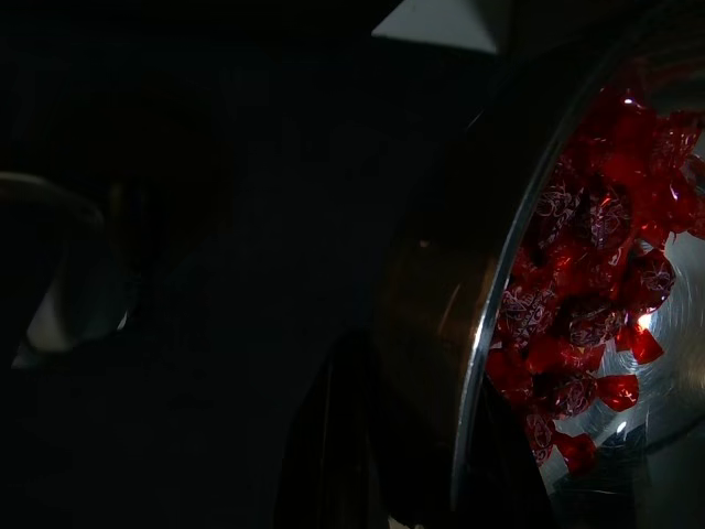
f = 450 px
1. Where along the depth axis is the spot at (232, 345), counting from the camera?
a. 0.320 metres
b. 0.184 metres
a.
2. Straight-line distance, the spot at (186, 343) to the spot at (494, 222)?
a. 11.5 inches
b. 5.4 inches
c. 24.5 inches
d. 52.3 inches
a.
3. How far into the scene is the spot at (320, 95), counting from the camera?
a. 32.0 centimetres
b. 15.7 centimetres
a.
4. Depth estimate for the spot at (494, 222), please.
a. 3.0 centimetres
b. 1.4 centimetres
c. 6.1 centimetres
c.
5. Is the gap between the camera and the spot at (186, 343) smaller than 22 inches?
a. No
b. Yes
b.
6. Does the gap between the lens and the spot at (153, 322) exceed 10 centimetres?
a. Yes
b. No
a.
